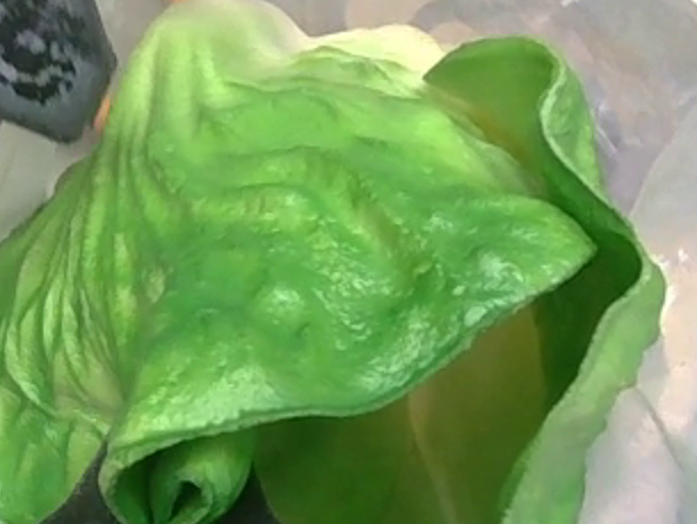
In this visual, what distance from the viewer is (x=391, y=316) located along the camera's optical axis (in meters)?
0.119

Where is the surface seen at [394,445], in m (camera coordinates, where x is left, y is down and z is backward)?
(-0.006, 0.027, -0.147)

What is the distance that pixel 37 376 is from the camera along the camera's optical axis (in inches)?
5.57

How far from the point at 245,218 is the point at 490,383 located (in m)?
0.049

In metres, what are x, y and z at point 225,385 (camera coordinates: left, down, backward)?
(0.014, 0.014, -0.108)

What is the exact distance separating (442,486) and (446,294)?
4.1 cm

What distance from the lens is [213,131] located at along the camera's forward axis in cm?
13.8

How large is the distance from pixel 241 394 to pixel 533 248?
0.136 ft

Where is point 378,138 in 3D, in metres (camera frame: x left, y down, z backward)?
(-0.003, -0.016, -0.136)

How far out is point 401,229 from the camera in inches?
4.86

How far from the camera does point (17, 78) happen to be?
0.114m

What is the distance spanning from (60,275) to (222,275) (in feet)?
0.113

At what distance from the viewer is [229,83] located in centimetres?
14.5

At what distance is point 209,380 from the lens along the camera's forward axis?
109 mm

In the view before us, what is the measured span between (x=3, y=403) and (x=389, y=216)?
67 millimetres

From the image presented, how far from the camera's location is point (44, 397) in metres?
0.141

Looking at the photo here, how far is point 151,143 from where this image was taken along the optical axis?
0.463 ft
